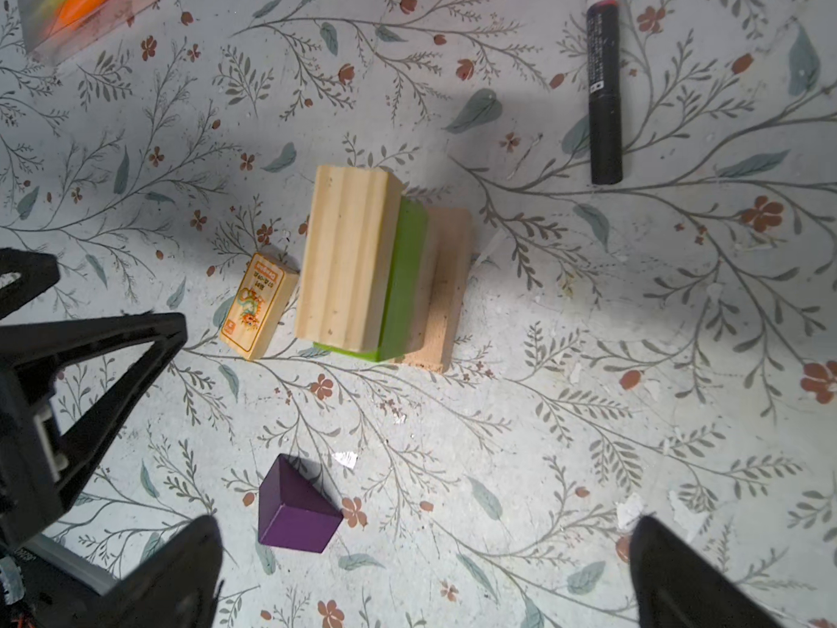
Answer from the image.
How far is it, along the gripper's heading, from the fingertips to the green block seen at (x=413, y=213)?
~9.6 centimetres
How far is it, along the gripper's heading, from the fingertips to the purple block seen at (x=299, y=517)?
~10.1 centimetres
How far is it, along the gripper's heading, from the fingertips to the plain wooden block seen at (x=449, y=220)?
~14.2 centimetres
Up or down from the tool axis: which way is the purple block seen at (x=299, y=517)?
down
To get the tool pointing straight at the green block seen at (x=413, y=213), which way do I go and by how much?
0.3 centimetres left; 4.5 centimetres up
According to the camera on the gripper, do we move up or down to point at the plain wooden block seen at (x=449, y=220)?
up
